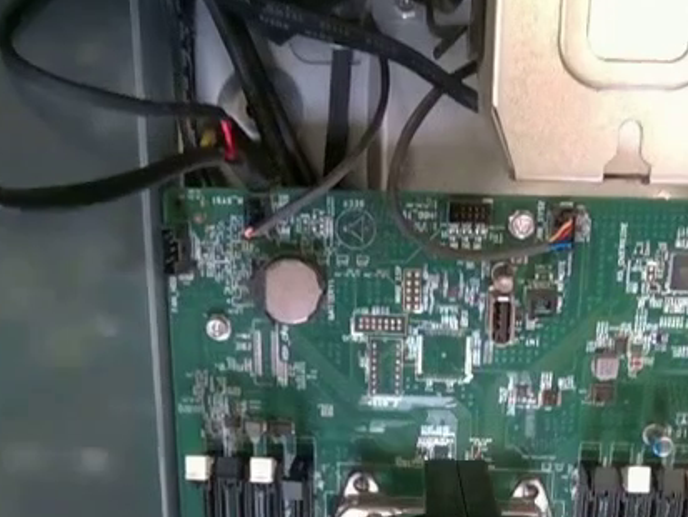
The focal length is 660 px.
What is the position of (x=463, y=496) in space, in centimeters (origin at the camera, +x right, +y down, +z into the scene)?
(2.4, 4.7, 12.5)

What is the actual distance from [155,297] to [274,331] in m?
0.04

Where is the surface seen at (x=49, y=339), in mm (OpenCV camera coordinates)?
(-67, 19, 154)

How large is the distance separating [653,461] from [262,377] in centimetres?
12.9

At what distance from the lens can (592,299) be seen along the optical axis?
19.5cm

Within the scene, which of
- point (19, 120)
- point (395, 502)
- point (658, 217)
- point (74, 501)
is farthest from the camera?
point (395, 502)

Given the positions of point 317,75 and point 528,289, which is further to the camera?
point 317,75

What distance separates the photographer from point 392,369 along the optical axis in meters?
0.21

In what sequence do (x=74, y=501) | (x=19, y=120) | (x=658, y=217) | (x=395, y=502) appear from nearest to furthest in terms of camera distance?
(x=19, y=120)
(x=74, y=501)
(x=658, y=217)
(x=395, y=502)

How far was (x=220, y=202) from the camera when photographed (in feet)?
0.68

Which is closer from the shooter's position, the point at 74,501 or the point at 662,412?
the point at 74,501

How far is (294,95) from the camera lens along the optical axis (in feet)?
0.71

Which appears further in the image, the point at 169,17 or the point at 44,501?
the point at 169,17

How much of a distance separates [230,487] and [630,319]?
0.459ft

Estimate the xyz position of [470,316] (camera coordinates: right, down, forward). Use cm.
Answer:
(3.9, 1.8, 20.1)

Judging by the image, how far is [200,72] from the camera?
0.711 feet

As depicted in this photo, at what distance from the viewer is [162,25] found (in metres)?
0.20

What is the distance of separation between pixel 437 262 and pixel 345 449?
6.9 cm

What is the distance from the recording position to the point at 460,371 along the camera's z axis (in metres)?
0.20

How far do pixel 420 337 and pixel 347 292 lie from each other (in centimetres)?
2.7

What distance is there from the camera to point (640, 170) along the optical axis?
0.11 m

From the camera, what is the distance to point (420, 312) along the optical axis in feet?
0.67

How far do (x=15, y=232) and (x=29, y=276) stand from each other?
0.035 ft
